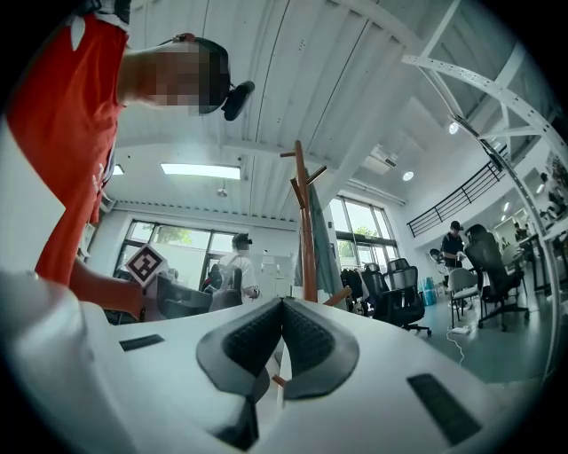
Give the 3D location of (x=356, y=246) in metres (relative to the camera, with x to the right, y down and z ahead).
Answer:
(2.290, 0.600, 3.968)

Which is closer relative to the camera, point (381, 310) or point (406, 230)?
point (381, 310)

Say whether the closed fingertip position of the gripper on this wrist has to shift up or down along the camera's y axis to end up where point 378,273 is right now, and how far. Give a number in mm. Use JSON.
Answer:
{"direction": "down", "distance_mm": 553}

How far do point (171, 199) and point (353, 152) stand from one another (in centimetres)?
361.4

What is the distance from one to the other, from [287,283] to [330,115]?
2.69 meters

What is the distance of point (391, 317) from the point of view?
98.0cm

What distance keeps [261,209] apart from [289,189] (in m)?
0.86

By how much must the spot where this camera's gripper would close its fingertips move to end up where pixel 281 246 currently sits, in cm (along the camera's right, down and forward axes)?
(-5.9, 40.3, 296.7)

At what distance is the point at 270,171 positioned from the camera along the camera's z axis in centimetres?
205.6

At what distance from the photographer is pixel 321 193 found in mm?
2182

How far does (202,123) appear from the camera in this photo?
51.36 inches

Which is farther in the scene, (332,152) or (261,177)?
(261,177)

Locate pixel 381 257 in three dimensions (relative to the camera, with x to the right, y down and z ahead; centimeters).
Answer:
(339.8, 106.8, 407.3)

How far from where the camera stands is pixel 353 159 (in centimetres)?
153.9

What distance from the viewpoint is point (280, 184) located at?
2.31 metres

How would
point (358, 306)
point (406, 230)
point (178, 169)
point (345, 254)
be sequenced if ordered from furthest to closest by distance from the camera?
point (406, 230)
point (345, 254)
point (358, 306)
point (178, 169)

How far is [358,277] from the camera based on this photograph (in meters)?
2.96

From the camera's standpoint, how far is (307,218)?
1.208 ft

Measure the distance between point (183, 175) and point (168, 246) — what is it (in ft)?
6.03

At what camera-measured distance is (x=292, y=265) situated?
2.59m

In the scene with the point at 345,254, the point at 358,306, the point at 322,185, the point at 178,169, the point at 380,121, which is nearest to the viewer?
the point at 380,121

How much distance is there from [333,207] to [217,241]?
3.77 m

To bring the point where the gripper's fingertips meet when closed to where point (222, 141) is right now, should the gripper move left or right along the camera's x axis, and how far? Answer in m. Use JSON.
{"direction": "left", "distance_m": 0.772}

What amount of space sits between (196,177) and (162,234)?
6.436ft

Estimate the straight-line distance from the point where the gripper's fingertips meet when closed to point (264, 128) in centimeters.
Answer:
188.7

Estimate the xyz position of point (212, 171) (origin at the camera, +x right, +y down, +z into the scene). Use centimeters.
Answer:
(-96.6, -74.9, 159.9)

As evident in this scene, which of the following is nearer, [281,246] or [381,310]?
[381,310]
